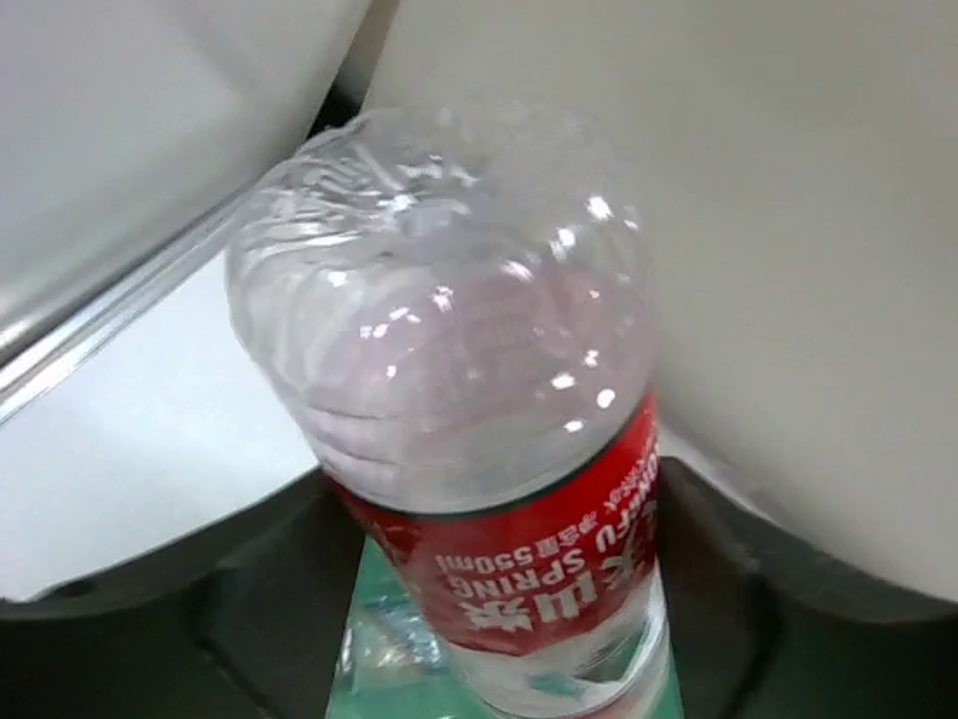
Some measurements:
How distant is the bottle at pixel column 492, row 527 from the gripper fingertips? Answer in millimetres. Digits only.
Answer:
51
